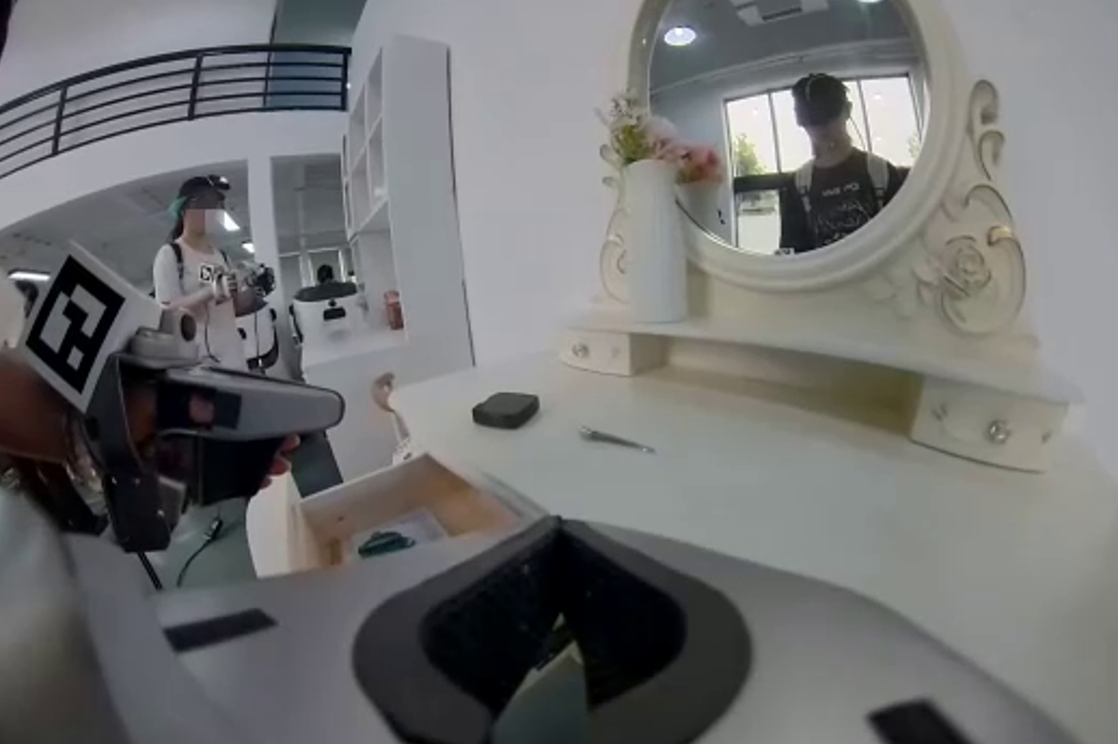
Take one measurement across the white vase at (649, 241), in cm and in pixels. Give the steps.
Real span: about 8.4 cm
Opposite edges: (626, 242), (682, 240)
Span in the image = sqrt((682 - 626)^2 + (242 - 240)^2) = 56 px
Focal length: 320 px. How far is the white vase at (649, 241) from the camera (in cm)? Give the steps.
Distance = focal length * real span / span in the image = 320 * 8.4 / 56 = 48.0 cm
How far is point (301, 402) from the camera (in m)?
0.160
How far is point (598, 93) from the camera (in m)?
0.536
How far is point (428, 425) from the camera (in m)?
0.404
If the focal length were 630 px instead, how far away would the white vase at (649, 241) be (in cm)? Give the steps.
Distance = focal length * real span / span in the image = 630 * 8.4 / 56 = 94.5 cm
